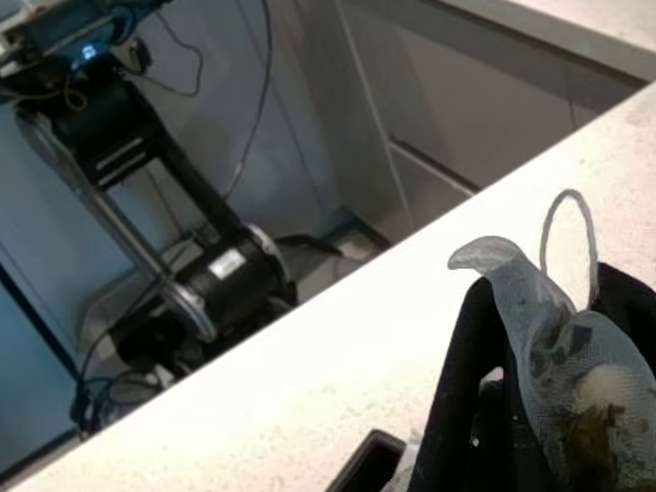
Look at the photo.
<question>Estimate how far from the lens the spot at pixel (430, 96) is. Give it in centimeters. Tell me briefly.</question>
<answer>Relative to the camera, the spot at pixel (430, 96) sits at a depth of 138.4 centimeters.</answer>
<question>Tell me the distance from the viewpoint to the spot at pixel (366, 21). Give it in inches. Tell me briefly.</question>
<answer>The camera sees the spot at pixel (366, 21) at a depth of 56.2 inches.</answer>
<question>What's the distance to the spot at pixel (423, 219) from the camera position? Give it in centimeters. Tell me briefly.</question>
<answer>The estimated depth of the spot at pixel (423, 219) from the camera is 169.9 centimeters.</answer>
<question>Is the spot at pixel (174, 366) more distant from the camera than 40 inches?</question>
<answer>Yes.</answer>
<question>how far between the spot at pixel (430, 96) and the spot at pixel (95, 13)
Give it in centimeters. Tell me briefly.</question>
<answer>The spot at pixel (430, 96) and the spot at pixel (95, 13) are 46.9 centimeters apart.</answer>
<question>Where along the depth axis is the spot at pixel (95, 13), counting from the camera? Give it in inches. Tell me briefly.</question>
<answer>The z-distance from the camera to the spot at pixel (95, 13) is 53.1 inches.</answer>
